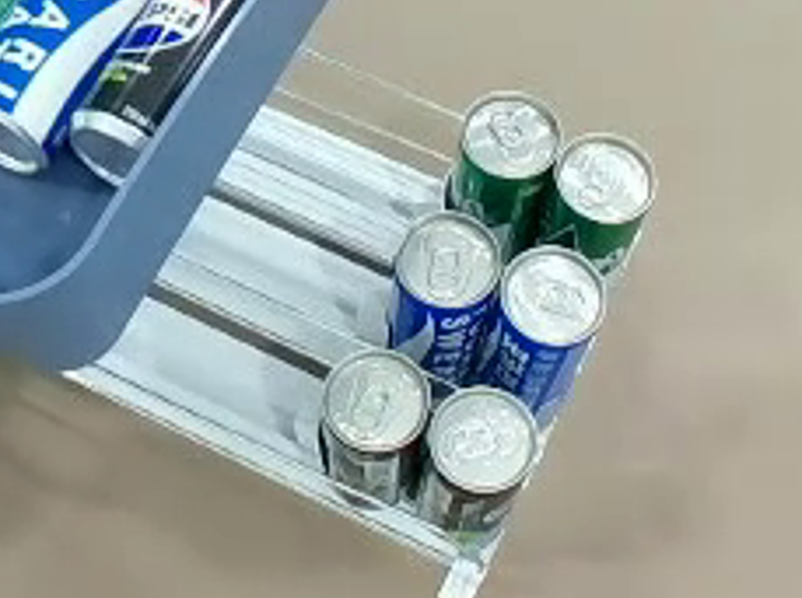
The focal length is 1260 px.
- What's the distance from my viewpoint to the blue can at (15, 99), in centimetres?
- 54.3 centimetres
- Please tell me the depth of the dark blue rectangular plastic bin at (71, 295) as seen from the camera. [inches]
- 19.2 inches
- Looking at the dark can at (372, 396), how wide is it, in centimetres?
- 4.6 centimetres
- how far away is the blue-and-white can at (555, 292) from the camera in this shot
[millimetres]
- 585 millimetres
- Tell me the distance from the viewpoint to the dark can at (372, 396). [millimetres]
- 589 millimetres
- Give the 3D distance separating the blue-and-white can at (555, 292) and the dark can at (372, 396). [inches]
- 3.9 inches
